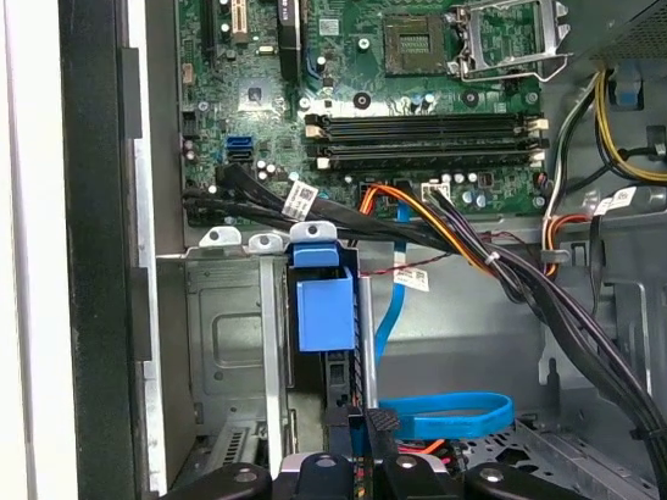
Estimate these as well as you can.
Estimate how far from the lens the disk located at (x=323, y=311) is. 18.0 centimeters
What's the z-distance of the surface at (x=509, y=384) from the camera? 34.9 centimeters
The disk located at (x=323, y=311) and the surface at (x=250, y=296): distance? 16.0 centimeters
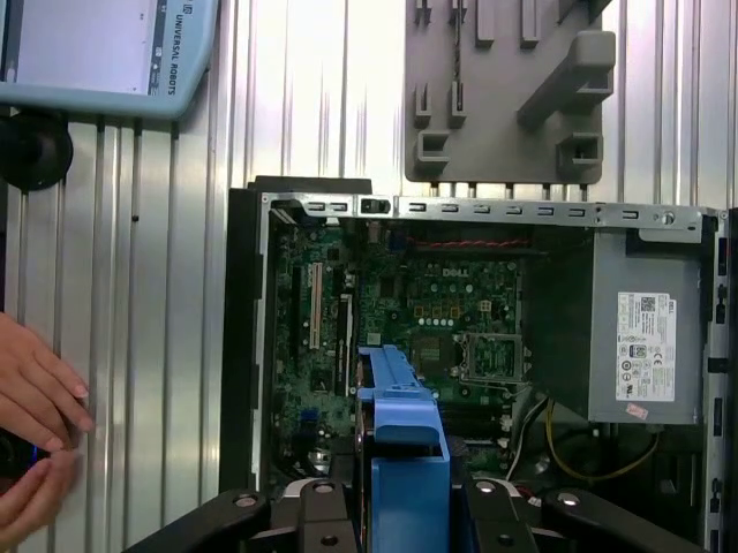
Estimate how far from the lens the teach pendant located at (x=104, y=52) is. 45.5 centimeters
What's the z-distance of the motherboard located at (x=428, y=311) from the camera? 46.8 centimeters
The motherboard located at (x=428, y=311) and the teach pendant located at (x=104, y=52): distance? 41.9 centimeters
